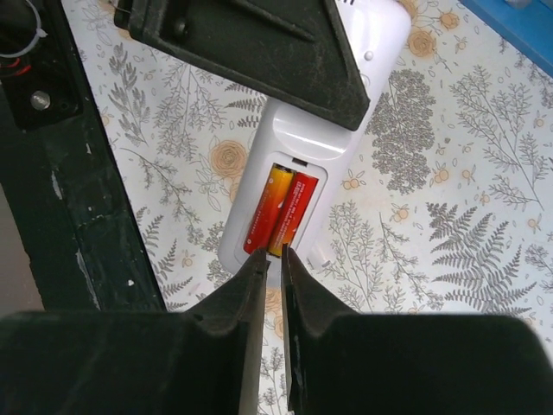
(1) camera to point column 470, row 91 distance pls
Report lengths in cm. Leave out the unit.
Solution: 35.7
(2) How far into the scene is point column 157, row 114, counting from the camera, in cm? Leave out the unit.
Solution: 35.6
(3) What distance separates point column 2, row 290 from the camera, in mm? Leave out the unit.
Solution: 357
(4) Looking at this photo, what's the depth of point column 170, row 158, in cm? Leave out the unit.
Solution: 35.7
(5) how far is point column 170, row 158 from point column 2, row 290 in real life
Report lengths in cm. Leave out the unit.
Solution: 22.8
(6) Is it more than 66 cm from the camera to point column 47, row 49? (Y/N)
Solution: N
